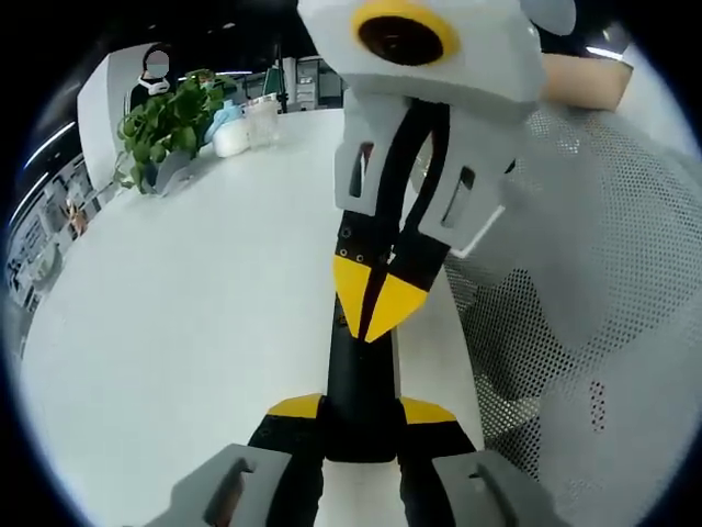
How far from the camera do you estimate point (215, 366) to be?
0.13 m

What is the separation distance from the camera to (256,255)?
204 millimetres

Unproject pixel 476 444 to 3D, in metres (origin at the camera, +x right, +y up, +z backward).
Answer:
(0.067, -0.095, -0.102)

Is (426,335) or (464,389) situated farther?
(426,335)

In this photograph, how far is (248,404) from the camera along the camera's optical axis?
0.12 meters

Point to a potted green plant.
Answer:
(165, 130)

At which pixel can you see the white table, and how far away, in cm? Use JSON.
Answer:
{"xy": [197, 275], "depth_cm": 18.6}

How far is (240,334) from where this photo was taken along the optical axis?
149mm

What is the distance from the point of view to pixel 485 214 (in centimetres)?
7.9

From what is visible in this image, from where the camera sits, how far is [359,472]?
0.311 feet

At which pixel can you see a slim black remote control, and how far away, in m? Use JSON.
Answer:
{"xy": [358, 379], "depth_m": 0.113}

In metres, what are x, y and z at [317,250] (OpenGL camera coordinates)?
(-0.042, 0.031, -0.209)

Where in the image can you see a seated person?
(154, 77)

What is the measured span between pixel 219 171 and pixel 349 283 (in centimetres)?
46.8

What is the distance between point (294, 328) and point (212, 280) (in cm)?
10.2

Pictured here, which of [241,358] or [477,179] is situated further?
[241,358]

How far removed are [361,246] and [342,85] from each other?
650.1cm

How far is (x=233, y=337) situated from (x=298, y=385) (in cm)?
6.3

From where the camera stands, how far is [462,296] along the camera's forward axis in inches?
8.19

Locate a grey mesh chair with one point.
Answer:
[592,286]

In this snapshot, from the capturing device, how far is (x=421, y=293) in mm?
98

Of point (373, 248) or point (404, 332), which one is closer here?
point (373, 248)
